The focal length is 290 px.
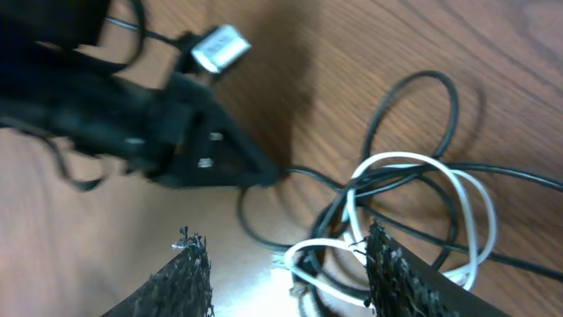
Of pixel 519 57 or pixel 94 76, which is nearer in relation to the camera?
pixel 94 76

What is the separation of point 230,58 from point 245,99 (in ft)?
0.26

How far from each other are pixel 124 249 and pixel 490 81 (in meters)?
0.37

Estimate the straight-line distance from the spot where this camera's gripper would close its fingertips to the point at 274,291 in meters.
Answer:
0.15

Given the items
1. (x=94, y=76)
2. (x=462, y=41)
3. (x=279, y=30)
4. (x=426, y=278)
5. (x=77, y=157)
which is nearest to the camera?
(x=426, y=278)

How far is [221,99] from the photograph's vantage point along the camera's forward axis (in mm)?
309

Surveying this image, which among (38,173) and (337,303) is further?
(38,173)

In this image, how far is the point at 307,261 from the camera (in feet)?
0.74

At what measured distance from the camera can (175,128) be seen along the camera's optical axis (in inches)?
7.05

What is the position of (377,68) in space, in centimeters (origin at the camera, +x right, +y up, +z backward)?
(8.7, 7.8, -25.1)

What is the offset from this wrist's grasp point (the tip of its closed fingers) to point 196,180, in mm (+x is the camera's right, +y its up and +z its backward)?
(-58, 18, -107)

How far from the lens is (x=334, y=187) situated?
23.4 centimetres

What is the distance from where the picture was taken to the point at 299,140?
26.0 centimetres

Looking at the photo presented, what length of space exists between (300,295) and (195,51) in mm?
203

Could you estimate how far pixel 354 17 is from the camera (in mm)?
275

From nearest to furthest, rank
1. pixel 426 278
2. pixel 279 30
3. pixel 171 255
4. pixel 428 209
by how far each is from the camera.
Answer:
pixel 426 278 → pixel 428 209 → pixel 171 255 → pixel 279 30

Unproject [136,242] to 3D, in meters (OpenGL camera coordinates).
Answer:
(-0.149, -0.089, -0.297)

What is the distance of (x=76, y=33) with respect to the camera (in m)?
0.17

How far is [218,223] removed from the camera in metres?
0.27

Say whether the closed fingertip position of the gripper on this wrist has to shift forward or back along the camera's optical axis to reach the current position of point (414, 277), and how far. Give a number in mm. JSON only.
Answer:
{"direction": "back", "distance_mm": 28}

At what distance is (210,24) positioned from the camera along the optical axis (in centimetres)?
35.1

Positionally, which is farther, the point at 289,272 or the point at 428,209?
the point at 289,272

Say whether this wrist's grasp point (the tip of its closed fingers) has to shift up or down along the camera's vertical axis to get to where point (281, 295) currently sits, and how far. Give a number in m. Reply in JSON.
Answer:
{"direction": "down", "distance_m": 0.075}

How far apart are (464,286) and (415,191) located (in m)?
0.07

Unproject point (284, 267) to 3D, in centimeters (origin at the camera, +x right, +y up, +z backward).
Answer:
(0.5, -9.0, -23.2)

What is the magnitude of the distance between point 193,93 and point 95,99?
2.37 inches

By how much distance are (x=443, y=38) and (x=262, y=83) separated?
0.546 ft
